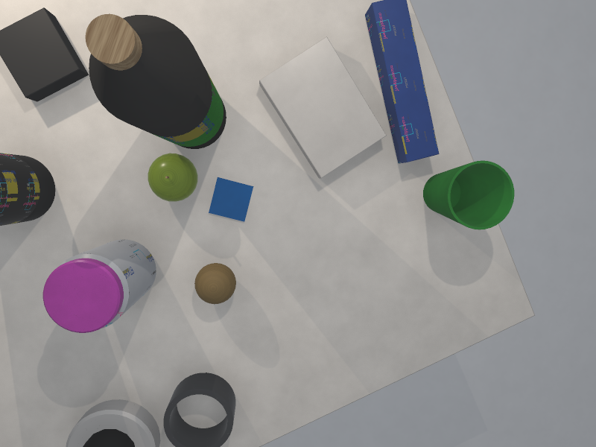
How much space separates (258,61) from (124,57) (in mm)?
332

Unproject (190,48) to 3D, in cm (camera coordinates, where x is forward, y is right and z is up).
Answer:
(33.9, -8.6, 13.9)

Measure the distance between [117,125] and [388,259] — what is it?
416 millimetres

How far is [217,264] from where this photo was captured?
56.6cm

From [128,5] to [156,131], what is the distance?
0.284 metres

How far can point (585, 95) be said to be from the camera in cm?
124.2

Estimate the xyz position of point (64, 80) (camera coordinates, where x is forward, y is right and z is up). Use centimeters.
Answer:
(54.0, -29.5, 18.0)

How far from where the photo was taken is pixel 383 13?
54.2cm

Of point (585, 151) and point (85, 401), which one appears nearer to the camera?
point (85, 401)

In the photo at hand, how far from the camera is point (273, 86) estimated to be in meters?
0.551

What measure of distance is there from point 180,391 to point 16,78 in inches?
17.62

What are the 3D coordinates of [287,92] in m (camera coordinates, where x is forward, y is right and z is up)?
(0.553, -0.014, 0.169)

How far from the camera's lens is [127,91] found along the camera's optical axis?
308 mm

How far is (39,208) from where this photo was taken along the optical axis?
0.543 meters

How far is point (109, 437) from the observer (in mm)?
553

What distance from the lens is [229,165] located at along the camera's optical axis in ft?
1.918

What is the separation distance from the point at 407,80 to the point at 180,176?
31.4 centimetres

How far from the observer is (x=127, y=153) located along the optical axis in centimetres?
57.3

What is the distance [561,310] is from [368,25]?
1.143m

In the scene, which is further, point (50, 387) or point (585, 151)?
point (585, 151)
